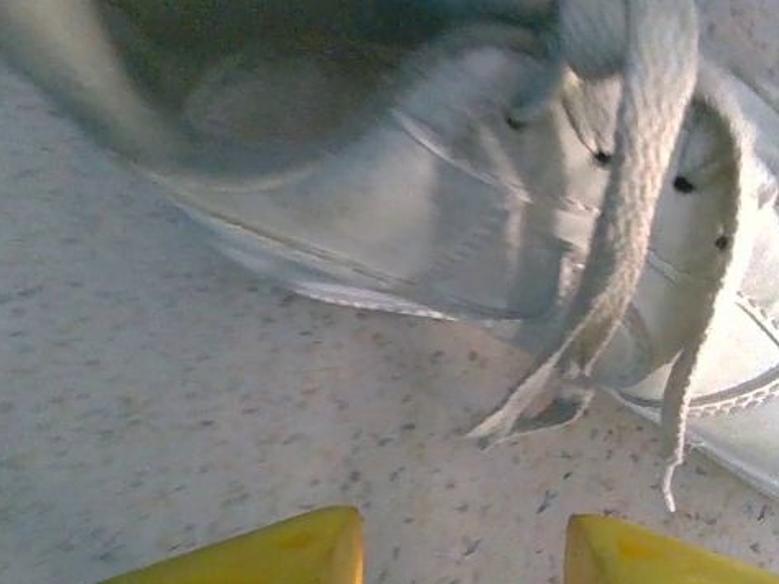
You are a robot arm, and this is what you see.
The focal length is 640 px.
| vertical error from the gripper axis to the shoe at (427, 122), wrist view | Up 5.5 centimetres |
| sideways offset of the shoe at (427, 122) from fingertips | Left 0.6 centimetres |
